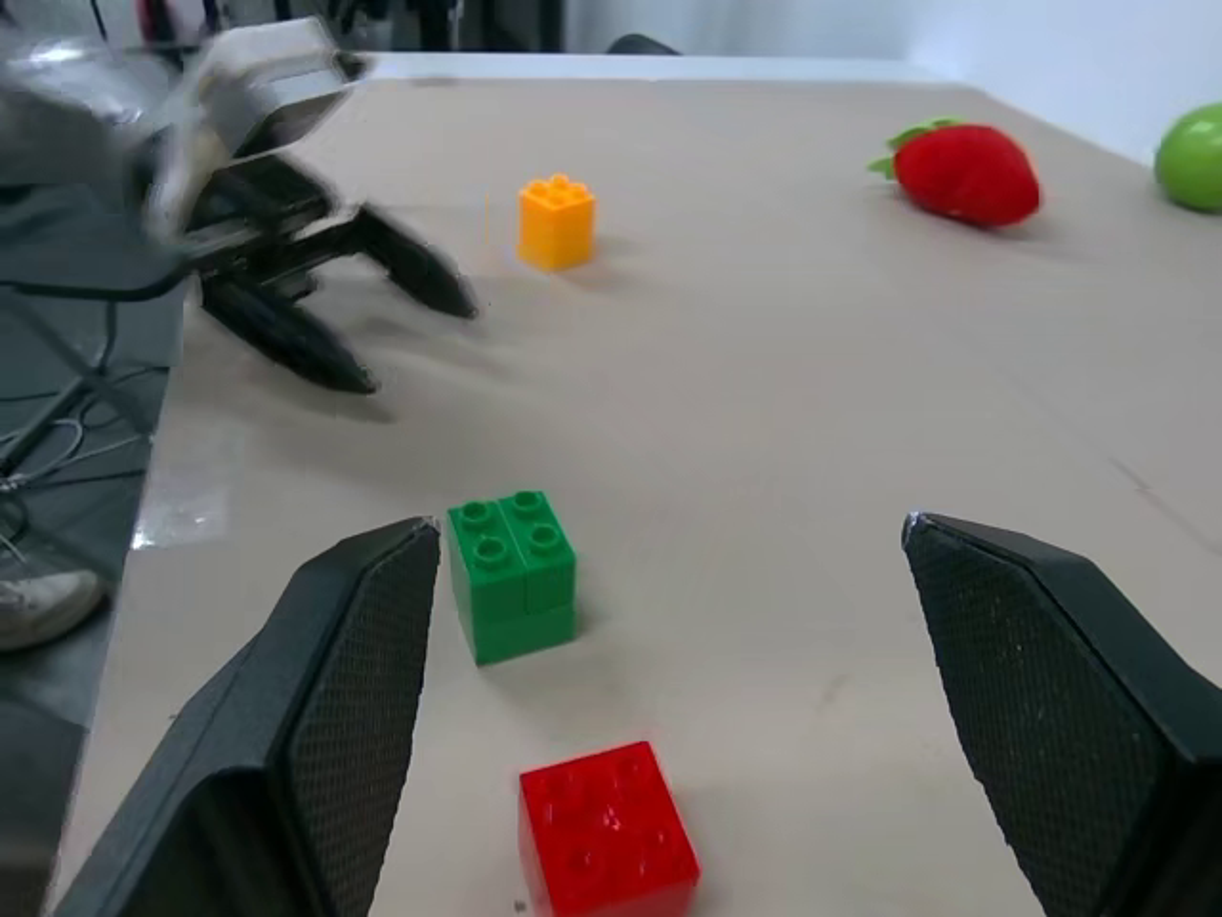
In a depth visualization where nearer surfaces are drawn brighter, which would appear darker, the green cube at (512, 575) or the yellow-orange cube at (558, 218)?
The yellow-orange cube.

If the red cube at (606, 833) were moved to exactly where the yellow-orange cube at (558, 218) is, would it look bigger in the photo?
No.

After a quarter turn clockwise of the image, which of the red cube at (606, 833) or the green cube at (512, 575) lies closer to the right edge?
The green cube.

